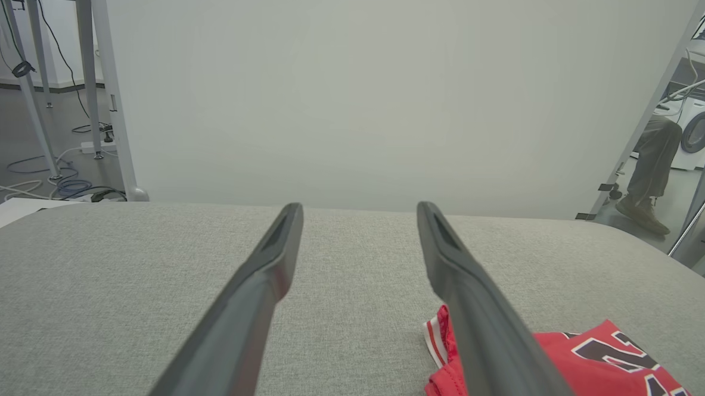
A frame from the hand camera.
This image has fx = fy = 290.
Q: Taking depth into account, what's the distance between the surface at column 24, row 128 and the garment at column 587, row 380 (m)?
A: about 2.456 m
Q: Out of the garment at column 587, row 380 and the surface at column 469, row 225, which one is the farther away?
A: the surface at column 469, row 225
Q: does the camera sit more than 1 m from the surface at column 331, row 12
A: no
